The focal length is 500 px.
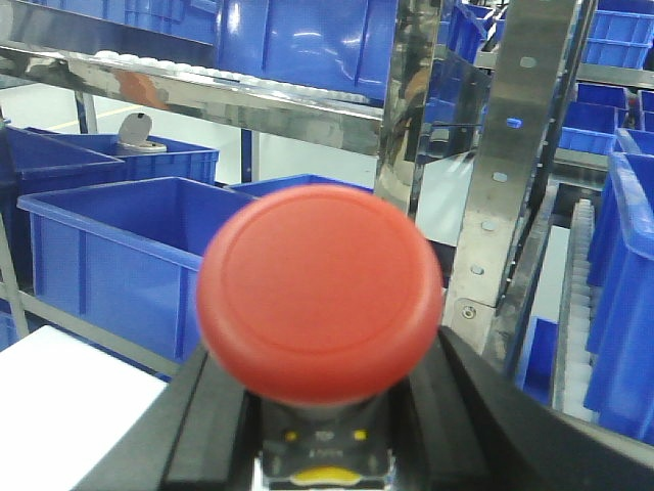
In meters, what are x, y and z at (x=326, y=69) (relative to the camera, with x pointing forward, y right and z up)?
(0.865, 0.002, 0.274)

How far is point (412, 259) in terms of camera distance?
0.257ft

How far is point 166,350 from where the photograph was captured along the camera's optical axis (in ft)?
2.283

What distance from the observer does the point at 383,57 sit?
2.647 ft

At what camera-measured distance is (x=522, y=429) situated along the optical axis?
7.5 centimetres

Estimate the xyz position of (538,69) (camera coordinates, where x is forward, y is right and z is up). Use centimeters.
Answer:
(39.6, 16.5, 12.5)

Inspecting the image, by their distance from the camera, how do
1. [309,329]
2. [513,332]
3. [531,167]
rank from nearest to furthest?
1. [309,329]
2. [531,167]
3. [513,332]

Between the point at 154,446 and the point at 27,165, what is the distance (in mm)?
1334

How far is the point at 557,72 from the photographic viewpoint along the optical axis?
39.1cm

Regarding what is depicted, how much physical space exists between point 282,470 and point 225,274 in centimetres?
4.0

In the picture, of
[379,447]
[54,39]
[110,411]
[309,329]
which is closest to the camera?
[309,329]

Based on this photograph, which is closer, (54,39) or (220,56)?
(54,39)

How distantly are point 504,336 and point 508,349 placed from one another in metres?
0.019

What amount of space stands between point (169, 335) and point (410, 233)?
0.660 m

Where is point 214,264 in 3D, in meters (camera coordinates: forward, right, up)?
(0.077, -0.017, -0.005)

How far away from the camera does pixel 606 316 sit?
17.19 inches

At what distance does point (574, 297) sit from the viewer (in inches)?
24.94

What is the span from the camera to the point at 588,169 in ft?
3.462

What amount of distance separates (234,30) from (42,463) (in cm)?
73.7

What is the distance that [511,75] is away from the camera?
0.407 metres

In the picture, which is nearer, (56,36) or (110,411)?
(110,411)

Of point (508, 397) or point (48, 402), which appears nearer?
point (508, 397)

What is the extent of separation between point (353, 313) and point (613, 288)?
0.424 metres
